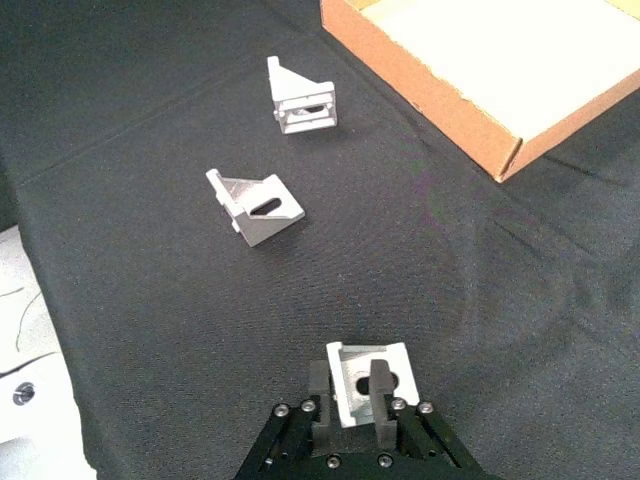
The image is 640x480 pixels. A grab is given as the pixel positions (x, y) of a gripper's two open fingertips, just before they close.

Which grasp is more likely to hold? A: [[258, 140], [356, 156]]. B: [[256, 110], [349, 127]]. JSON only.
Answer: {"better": "B", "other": "slips"}

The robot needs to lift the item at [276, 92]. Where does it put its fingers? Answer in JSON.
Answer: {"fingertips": [[252, 118], [353, 98]]}

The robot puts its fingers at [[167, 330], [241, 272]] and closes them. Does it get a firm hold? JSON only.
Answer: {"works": false, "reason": "misses"}

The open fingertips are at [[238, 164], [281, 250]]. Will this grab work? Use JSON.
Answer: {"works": true}

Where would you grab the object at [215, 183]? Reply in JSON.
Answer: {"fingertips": [[223, 173], [274, 251]]}

